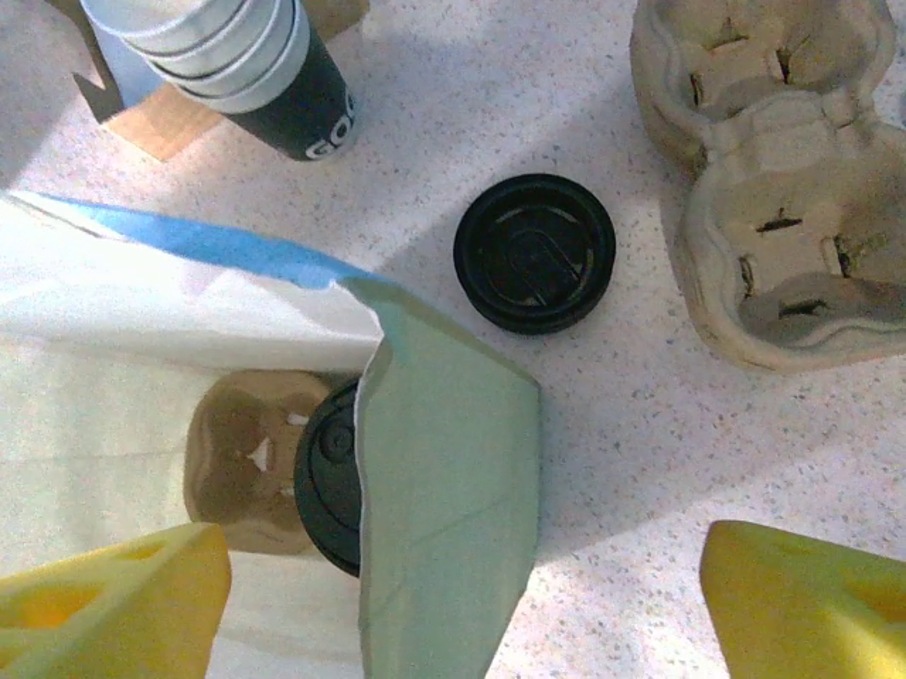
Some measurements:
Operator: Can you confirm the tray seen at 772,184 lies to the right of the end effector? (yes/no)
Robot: yes
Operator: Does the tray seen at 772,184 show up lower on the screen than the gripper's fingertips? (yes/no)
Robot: no
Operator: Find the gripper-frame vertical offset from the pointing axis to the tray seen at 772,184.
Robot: 26 millimeters up
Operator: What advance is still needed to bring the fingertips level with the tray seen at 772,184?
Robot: ~199 millimeters
